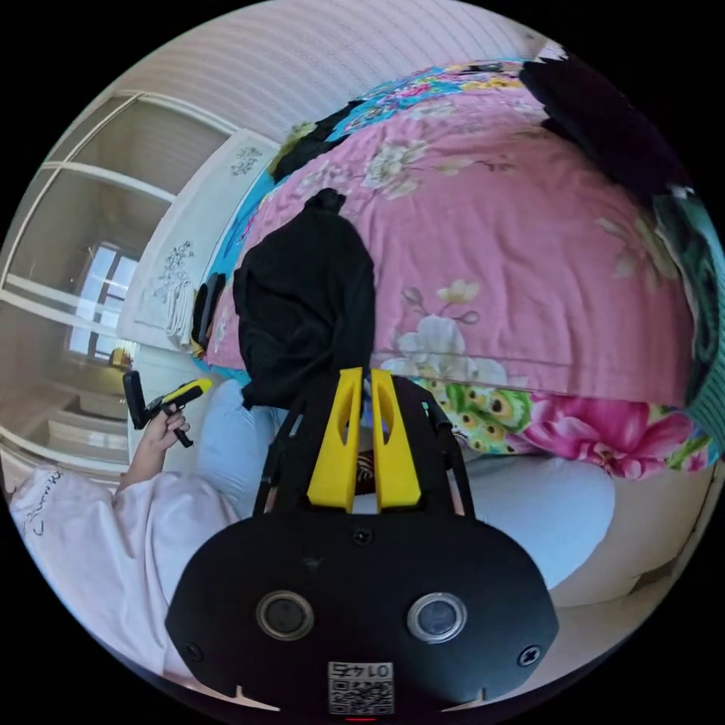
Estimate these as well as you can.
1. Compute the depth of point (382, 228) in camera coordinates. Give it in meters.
The camera is 0.295m from point (382, 228).
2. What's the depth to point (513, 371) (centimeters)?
18.3cm from the camera.
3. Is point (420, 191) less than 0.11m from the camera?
no
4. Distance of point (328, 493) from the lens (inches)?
The depth is 2.3in.
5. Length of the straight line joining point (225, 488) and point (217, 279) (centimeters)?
I'd say 91.4cm.
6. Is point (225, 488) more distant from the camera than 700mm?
no
